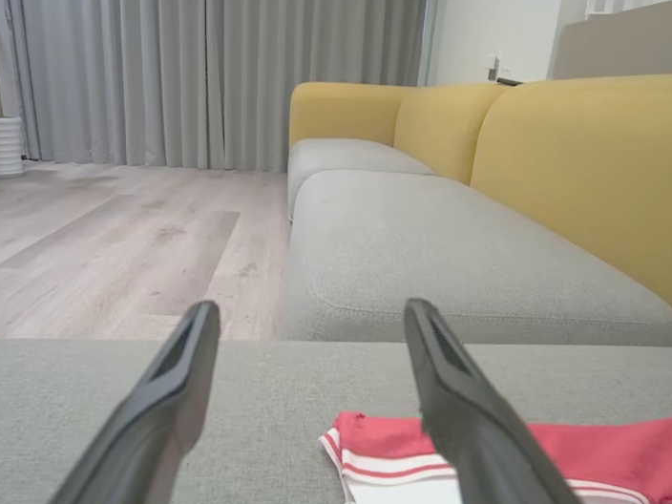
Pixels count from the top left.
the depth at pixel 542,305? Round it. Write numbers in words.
sixty-two centimetres
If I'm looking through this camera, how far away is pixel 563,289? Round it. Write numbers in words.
sixty-six centimetres
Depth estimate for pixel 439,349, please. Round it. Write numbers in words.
nine centimetres
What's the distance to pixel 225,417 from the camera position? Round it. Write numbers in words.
thirty centimetres
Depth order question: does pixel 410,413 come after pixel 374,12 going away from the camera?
no
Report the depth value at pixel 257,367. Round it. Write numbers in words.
thirty-seven centimetres
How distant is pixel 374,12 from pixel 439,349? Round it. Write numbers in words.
three hundred sixty-eight centimetres
